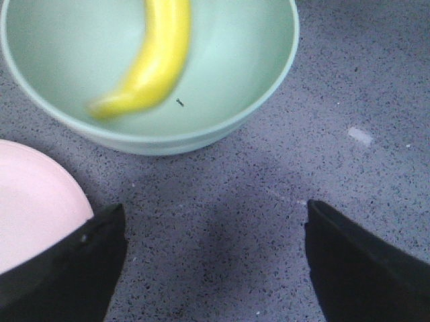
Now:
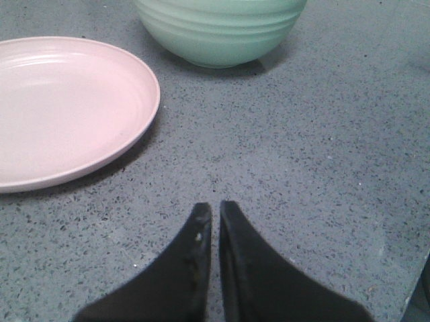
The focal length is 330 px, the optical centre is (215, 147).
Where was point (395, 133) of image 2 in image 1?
[381, 216]
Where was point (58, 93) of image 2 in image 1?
out of view
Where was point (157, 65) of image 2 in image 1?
hidden
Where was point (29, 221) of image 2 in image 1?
out of view
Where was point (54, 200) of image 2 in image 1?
out of view
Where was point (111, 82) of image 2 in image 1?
[31, 189]
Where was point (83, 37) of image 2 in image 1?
out of view
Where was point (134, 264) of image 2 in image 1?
out of view
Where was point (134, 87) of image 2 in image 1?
[62, 203]
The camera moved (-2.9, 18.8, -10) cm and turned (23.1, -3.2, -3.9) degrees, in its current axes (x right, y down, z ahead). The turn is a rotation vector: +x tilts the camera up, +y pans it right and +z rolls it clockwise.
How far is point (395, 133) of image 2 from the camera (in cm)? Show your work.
Same point in image 1: (381, 216)
Lens distortion: small
Corrected for the turn = (381, 216) rotated by (-23.1, 3.2, 3.9) degrees = (431, 399)
Disparity in y = 399 - 133 = 266 px
Pixels from centre = 399 - 147 = 252 px
Depth = (focal length * move down - pixels from centre * move ahead) / disparity = (330 * 18.8 - 252 * (-10)) / 266 = (6204 - (-2520)) / 266 = 8724 / 266 = 32.8 cm
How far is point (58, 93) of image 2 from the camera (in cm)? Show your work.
Same point in image 1: out of view, so can't triangulate
Depth ≈ 31.1 cm
